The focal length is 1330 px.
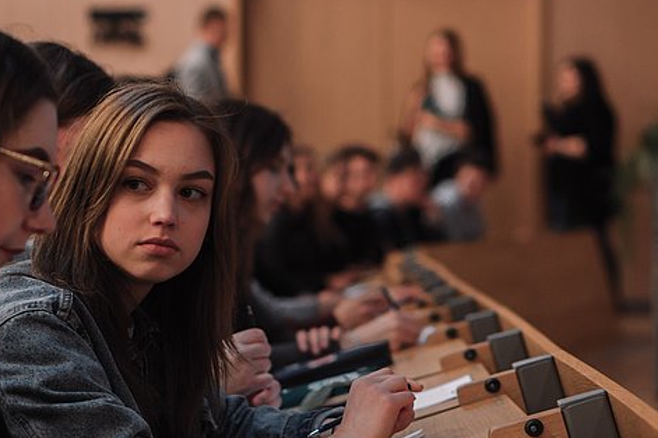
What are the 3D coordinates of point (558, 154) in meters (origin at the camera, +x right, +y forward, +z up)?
(1.68, 9.81, 0.48)

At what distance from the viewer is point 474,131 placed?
385 inches

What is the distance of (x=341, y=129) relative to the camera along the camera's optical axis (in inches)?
412

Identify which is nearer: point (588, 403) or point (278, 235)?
point (588, 403)

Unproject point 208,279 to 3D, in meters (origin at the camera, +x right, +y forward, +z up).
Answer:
(-0.21, 2.31, -0.11)

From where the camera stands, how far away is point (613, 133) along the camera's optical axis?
9.98 metres

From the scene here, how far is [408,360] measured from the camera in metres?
3.12

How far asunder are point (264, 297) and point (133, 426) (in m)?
2.78

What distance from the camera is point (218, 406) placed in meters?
2.53

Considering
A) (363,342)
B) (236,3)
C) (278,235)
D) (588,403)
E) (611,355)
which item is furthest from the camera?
(236,3)

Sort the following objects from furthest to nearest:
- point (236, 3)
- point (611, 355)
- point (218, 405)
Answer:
point (236, 3), point (611, 355), point (218, 405)

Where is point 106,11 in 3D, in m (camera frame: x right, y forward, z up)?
(-1.68, 10.03, 1.56)

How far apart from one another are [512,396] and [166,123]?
0.75 meters

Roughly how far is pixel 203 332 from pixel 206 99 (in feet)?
2.17

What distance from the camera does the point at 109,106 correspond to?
2184 millimetres

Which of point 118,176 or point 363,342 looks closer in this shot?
point 118,176

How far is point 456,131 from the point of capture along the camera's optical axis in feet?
31.5

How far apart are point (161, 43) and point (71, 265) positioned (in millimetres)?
8136

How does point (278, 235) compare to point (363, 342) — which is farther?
point (278, 235)

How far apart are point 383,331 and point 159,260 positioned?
54.8 inches

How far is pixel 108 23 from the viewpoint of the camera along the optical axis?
10024 millimetres

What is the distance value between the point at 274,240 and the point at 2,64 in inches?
193

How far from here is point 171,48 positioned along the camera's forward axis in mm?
10101
